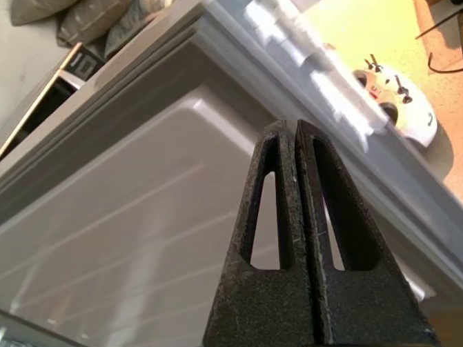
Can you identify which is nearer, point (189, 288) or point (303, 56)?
point (303, 56)

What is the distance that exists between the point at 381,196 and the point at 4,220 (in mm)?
359

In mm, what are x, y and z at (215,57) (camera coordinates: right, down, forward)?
(-9, -65, 244)

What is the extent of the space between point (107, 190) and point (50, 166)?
0.163ft

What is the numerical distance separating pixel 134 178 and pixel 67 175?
0.208 feet

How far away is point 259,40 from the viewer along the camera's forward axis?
0.259m

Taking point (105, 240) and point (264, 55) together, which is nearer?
point (264, 55)

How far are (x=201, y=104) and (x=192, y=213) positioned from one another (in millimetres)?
123

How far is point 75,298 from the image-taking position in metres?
0.569

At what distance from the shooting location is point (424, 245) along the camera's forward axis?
0.365 meters

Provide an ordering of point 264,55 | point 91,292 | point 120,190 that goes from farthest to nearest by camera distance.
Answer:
1. point 91,292
2. point 120,190
3. point 264,55

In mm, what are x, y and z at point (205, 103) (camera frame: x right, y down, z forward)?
(-15, -43, 271)

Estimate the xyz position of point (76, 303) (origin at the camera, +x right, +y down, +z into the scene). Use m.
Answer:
(-0.195, 0.163, 0.582)

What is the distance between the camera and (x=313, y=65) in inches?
11.78

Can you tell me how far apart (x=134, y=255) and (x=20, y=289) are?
229 millimetres

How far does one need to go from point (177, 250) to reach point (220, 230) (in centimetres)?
6.7

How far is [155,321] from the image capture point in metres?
0.583

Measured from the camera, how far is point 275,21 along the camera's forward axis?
0.276 meters

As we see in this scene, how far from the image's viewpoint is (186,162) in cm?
31.5

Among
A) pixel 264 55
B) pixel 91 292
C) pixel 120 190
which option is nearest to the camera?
pixel 264 55

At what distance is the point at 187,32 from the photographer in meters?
0.240

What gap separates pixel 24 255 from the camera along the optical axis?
1.634ft

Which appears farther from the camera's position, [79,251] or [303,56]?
[79,251]
